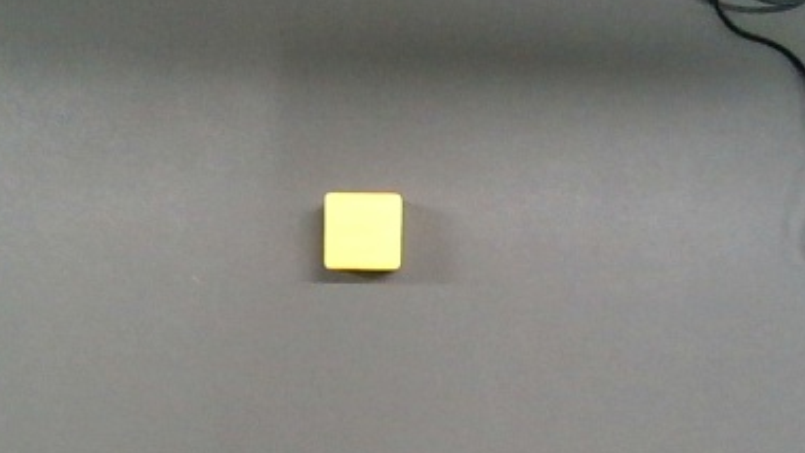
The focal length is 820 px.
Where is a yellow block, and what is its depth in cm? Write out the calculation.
Location: (361, 219)
Edges: (325, 232), (401, 232)
Size in pixels = 401 - 325 = 76 px
Real size ≈ 5.0 cm
Depth = focal length · real size / size in pixels = 820 · 5.0 / 76 = 53.9 cm
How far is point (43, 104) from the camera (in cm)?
58.7
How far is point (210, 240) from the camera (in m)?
0.59
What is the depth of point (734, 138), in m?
0.58
